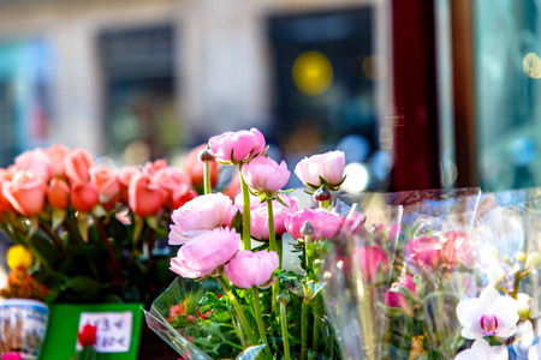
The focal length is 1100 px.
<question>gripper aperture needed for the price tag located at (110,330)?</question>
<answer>About 8.2cm across.</answer>
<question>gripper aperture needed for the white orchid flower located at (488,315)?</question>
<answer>About 6.5cm across.</answer>
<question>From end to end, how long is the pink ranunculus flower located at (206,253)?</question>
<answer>around 8.3cm</answer>
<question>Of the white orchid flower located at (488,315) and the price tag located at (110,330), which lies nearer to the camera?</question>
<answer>Looks like the white orchid flower.</answer>
